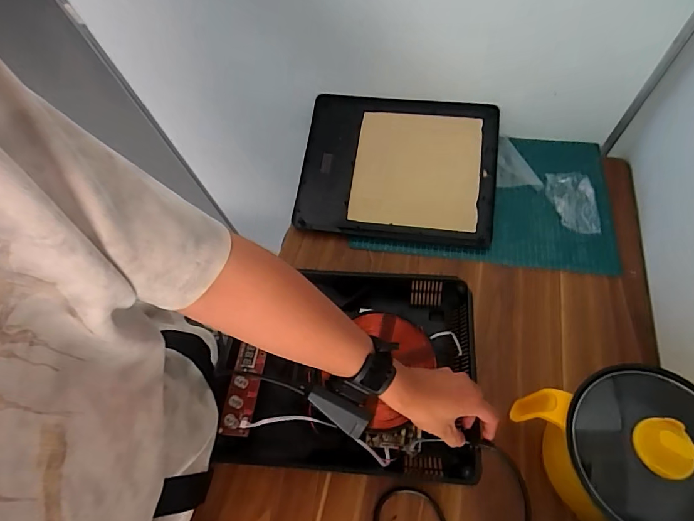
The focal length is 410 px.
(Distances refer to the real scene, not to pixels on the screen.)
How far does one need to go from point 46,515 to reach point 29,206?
0.610 feet

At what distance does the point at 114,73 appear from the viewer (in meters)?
0.894

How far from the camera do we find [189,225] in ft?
0.986

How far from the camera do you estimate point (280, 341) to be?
1.173 ft

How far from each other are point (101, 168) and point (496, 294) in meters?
0.563

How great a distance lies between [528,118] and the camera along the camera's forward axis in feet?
2.881

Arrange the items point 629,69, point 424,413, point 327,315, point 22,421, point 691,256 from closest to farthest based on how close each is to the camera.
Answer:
point 22,421 → point 327,315 → point 424,413 → point 691,256 → point 629,69

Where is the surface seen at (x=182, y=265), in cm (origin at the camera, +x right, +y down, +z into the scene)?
(-11.4, 0.4, 29.1)

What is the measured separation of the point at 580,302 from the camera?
0.627m

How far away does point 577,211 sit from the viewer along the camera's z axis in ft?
2.227

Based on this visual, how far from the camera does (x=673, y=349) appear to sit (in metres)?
0.573

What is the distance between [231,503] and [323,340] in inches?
12.19

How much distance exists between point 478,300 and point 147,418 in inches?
18.71

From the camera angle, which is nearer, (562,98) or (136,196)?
(136,196)

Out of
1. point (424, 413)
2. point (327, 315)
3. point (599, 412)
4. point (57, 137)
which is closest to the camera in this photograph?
point (57, 137)

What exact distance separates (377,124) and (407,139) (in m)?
0.066

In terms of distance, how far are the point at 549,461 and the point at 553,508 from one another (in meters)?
0.051

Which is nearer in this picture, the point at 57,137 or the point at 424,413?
the point at 57,137

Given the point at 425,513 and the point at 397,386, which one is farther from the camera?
the point at 425,513

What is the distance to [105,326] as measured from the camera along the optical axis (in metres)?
0.280

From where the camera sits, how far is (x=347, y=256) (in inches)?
28.49

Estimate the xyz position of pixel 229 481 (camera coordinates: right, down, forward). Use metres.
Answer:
(-0.151, 0.287, 0.538)

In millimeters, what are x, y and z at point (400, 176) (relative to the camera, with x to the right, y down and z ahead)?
(104, -159, 763)
